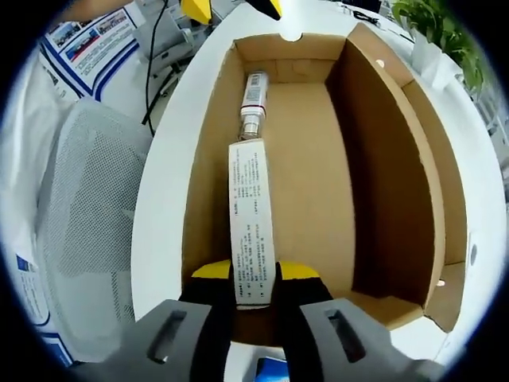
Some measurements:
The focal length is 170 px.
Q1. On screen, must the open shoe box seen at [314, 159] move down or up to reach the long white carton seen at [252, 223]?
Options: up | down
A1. down

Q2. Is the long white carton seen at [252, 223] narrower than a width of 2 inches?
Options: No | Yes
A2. Yes

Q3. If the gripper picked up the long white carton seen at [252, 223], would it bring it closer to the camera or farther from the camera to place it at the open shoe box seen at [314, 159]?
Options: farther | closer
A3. farther

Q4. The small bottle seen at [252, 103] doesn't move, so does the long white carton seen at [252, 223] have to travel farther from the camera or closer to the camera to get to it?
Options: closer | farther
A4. farther

